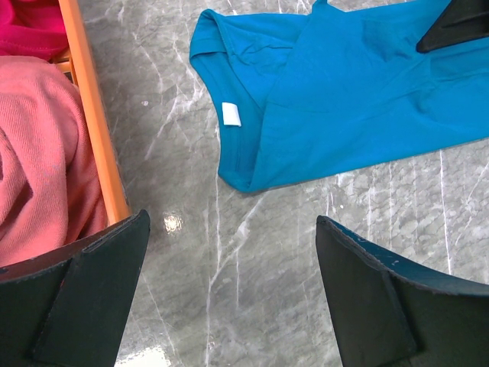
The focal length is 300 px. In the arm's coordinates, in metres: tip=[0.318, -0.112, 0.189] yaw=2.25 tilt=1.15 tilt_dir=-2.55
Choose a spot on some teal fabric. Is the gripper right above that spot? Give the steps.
Teal fabric: pixel (335, 93)
Spot straight below the gripper: (208, 244)
Error right in the image ≈ 0.147 m
Error up in the image ≈ 0.187 m
Image right, in the arm's axes = (cos(yaw), sin(yaw)) = (cos(2.25), sin(2.25)) = (-0.628, 0.778)
Image up, in the arm's axes = (-sin(yaw), cos(yaw)) = (-0.778, -0.628)
Move = error right × image right + error up × image up = 0.147 × (-0.628, 0.778) + 0.187 × (-0.778, -0.628) = (-0.238, -0.003) m
Target = tip + move = (0.318, -0.112) + (-0.238, -0.003) = (0.080, -0.115) m
Distance to move = √((-0.238)² + (-0.003)²) = 0.238 m
Lined up (within 0.02 m)? 0.238 ≥ 0.02, so no
